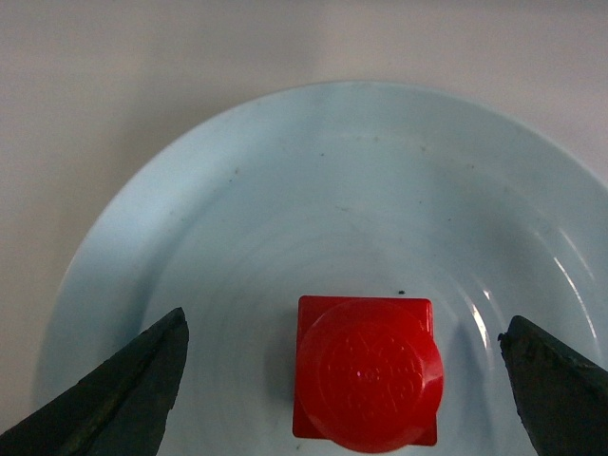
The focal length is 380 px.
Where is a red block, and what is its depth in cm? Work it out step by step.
Position in the image: (366, 372)
Edge pixels: (295, 373), (443, 377)
Size in pixels = √((443 - 295)² + (377 - 373)²) = 148 px
Actual size ≈ 3.0 cm
Depth = focal length · actual size / size in pixels = 380 · 3.0 / 148 = 7.7 cm
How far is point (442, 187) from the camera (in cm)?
13.4
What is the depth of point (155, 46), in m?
0.17
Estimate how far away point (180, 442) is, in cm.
11.8
